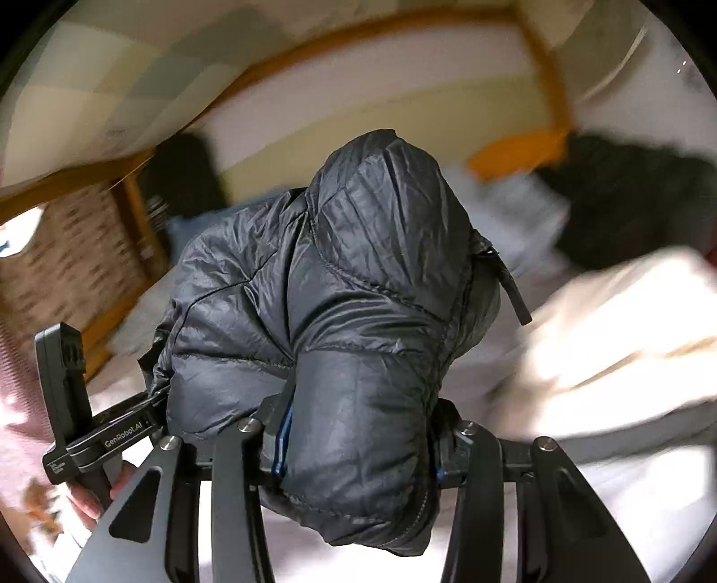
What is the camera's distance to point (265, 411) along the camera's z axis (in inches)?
3.73

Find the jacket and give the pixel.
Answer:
(359, 268)

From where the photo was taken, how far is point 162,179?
94.1 centimetres

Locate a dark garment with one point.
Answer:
(627, 201)

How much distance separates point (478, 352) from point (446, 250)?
0.37m

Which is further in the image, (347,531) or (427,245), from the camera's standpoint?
(427,245)

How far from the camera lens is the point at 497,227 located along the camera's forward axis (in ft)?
1.71

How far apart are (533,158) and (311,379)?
961 mm

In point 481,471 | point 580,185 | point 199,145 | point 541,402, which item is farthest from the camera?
point 199,145

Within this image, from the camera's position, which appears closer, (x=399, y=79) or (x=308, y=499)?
(x=308, y=499)

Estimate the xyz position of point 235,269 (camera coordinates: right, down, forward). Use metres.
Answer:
(-0.067, -0.018, 0.140)

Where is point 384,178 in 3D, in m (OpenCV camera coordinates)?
(0.011, -0.049, 0.101)

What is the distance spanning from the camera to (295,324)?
0.11 metres

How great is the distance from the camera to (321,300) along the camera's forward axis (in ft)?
0.33

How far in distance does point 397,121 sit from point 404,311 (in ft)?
3.39

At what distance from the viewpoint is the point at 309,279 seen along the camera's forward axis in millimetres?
109

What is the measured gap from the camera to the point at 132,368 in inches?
26.00

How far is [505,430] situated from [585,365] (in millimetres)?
120

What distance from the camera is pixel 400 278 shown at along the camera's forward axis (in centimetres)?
9.6
